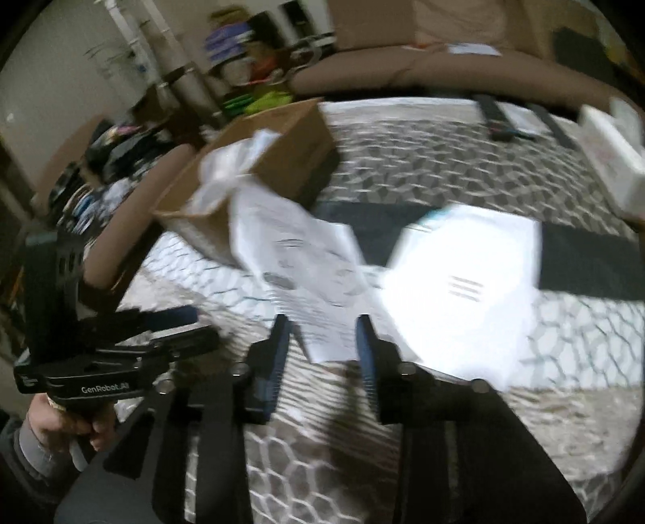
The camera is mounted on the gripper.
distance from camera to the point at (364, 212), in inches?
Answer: 11.8 in
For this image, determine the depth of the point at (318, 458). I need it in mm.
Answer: 160 mm
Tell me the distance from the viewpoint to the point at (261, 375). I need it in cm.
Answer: 7.7 cm
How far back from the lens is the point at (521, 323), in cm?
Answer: 16.1 cm
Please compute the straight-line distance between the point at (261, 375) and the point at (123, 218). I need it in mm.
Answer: 987 mm
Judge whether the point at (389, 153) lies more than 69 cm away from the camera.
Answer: No
